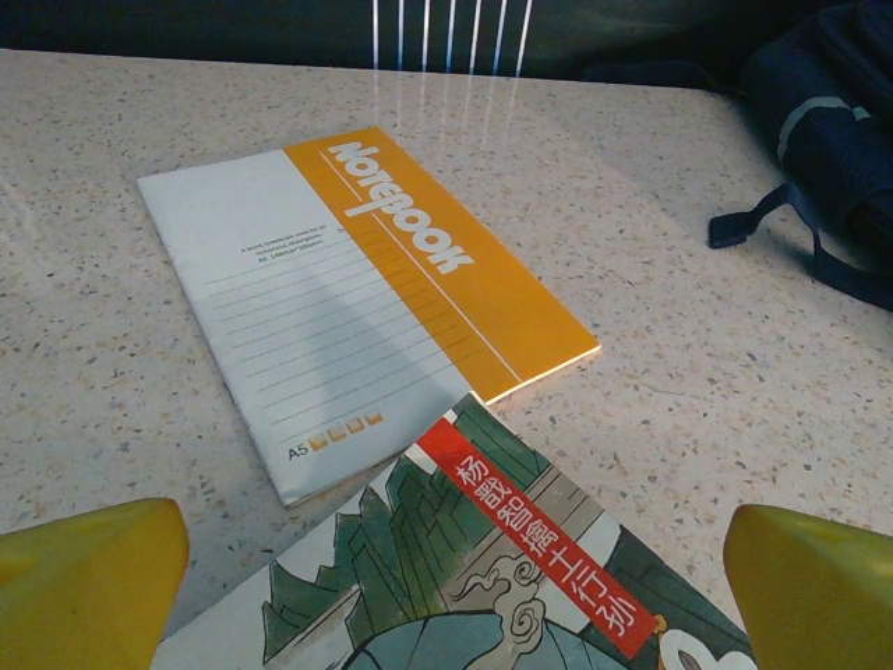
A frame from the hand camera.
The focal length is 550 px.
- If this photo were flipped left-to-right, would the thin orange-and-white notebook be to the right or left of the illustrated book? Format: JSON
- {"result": "right"}
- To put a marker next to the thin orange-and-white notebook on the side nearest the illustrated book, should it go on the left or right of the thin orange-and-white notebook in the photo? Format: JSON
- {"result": "right"}
